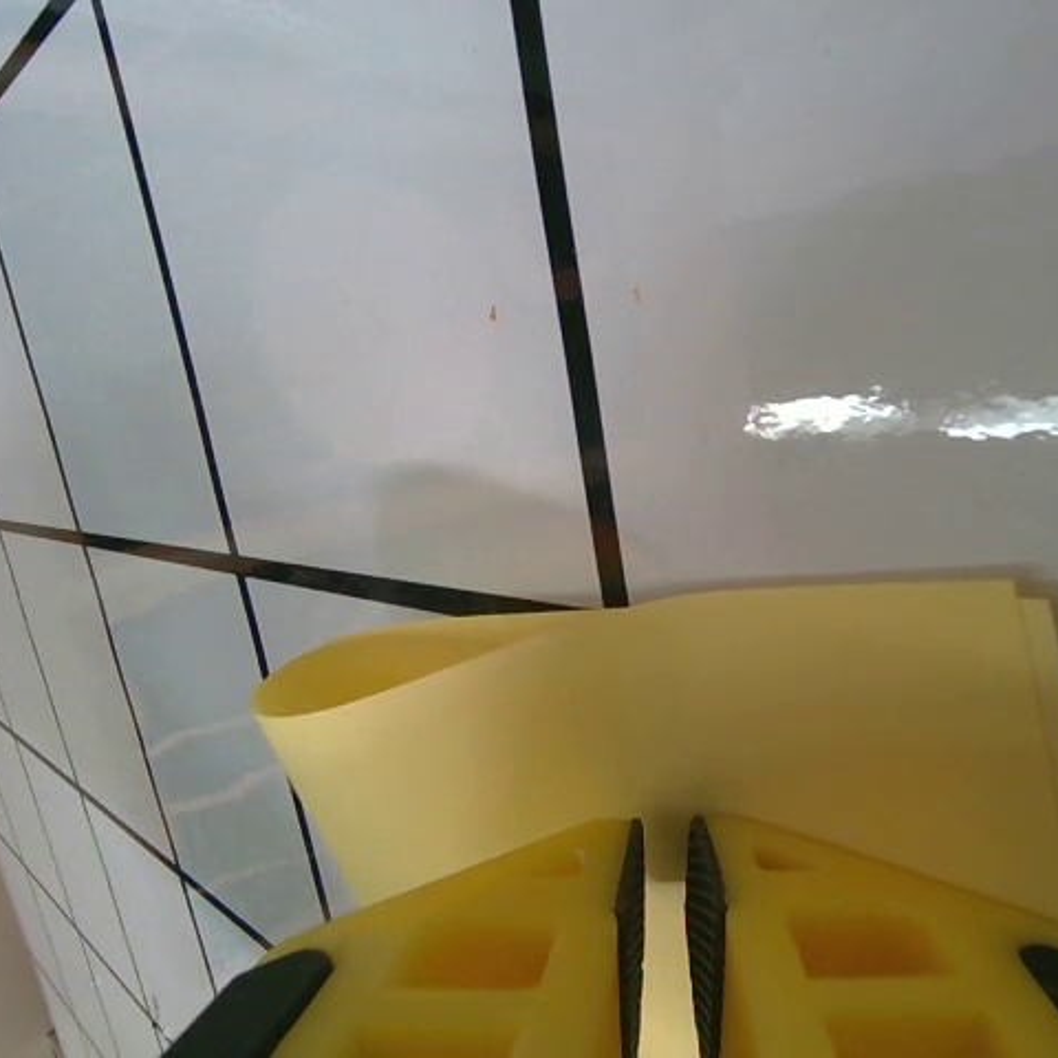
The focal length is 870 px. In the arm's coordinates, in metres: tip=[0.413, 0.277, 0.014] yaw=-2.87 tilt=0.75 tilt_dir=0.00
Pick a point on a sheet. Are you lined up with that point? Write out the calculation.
Sheet: pixel (832, 706)
Spot straight below the gripper: (679, 855)
Offset right in the picture ~ 0.018 m
Offset up in the picture ~ 0.023 m
Picture right, in the arm's axes = (cos(yaw), sin(yaw)) = (cos(-2.87), sin(-2.87)) = (-0.963, -0.268)
Picture up, in the arm's axes = (-sin(yaw), cos(yaw)) = (0.268, -0.963)
Move = offset right * picture right + offset up * picture up = 0.018 * (-0.963, -0.268) + 0.023 * (0.268, -0.963) = (-0.011, -0.027) m
Goal = tip + move = (0.413, 0.277) + (-0.011, -0.027) = (0.402, 0.250) m
Distance to move = sqrt((-0.011)**2 + (-0.027)**2) = 0.029 m
Lined up (within 0.02 m)? 0.029 >= 0.02, so no
